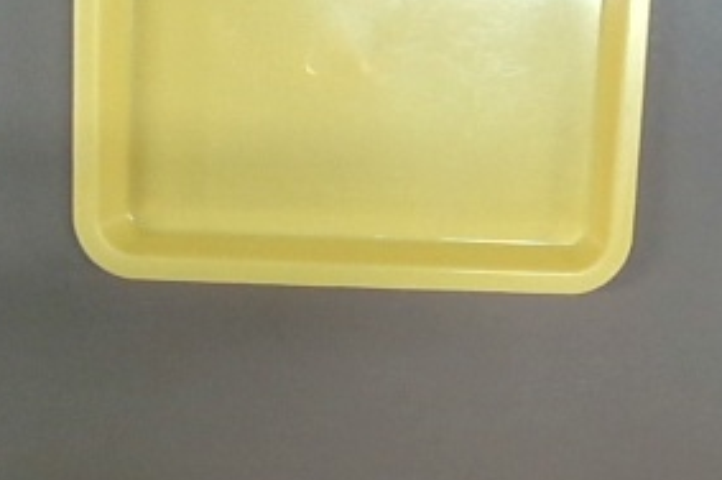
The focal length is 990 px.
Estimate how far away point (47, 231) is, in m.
0.603
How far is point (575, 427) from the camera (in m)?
0.644
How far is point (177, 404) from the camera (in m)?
0.622
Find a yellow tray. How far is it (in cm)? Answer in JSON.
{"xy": [358, 52], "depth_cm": 60.4}
